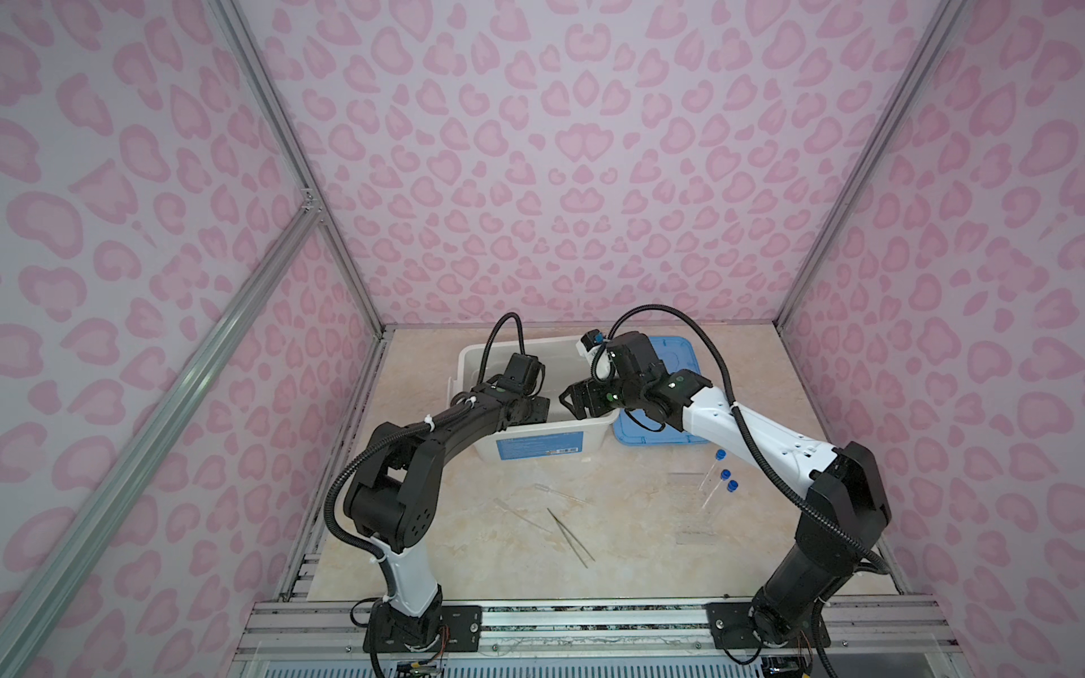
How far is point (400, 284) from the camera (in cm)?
115.6
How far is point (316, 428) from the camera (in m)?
0.991
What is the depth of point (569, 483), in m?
0.923
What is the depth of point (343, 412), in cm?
110.1
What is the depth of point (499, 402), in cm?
67.3
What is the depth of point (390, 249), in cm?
107.1
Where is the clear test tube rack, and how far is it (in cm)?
(704, 529), 85.8 cm
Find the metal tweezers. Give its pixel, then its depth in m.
(560, 525), 0.868 m
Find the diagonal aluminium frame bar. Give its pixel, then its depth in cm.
(251, 294), 73.7 cm
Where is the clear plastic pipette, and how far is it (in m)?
(539, 486), 0.923 m
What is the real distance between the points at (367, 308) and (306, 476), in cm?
47.4
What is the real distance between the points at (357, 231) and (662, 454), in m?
0.901
